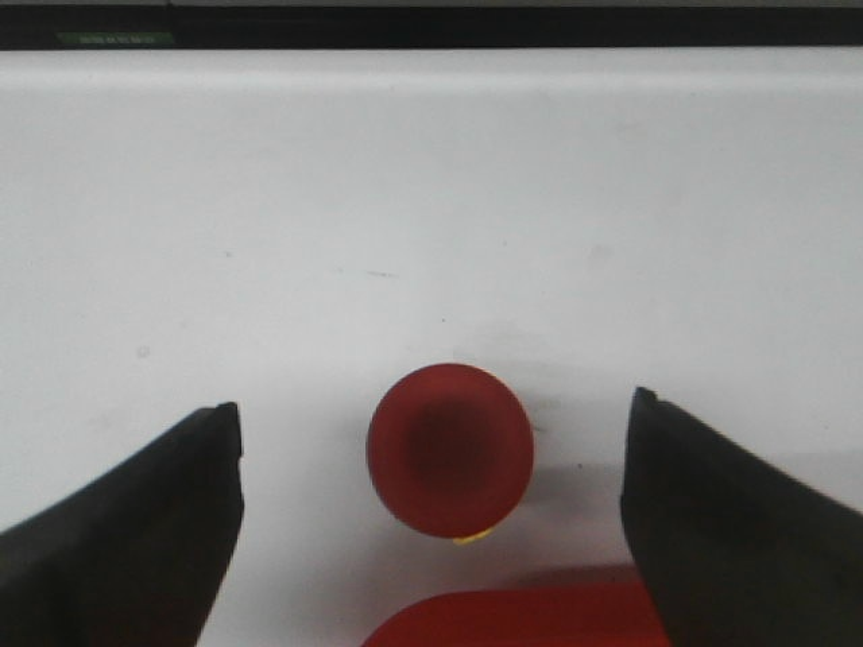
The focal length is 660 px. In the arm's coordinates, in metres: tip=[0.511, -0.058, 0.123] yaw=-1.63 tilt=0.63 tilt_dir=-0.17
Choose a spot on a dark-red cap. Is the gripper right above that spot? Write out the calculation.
Dark-red cap: at (451, 449)
Where the gripper would land: (415, 484)
Error right in the image ≈ 0.007 m
Error up in the image ≈ 0.007 m
Image right, in the arm's axes = (cos(yaw), sin(yaw)) = (cos(-1.63), sin(-1.63)) = (-0.059, -0.998)
Image up, in the arm's axes = (-sin(yaw), cos(yaw)) = (0.998, -0.059)
Move = error right × image right + error up × image up = 0.007 × (-0.059, -0.998) + 0.007 × (0.998, -0.059) = (0.007, -0.007) m
Goal = tip + move = (0.511, -0.058) + (0.007, -0.007) = (0.518, -0.065) m
Length of the move = √(0.007² + (-0.007)²) = 0.010 m
Lined up (within 0.02 m)? 0.010 < 0.02, so yes
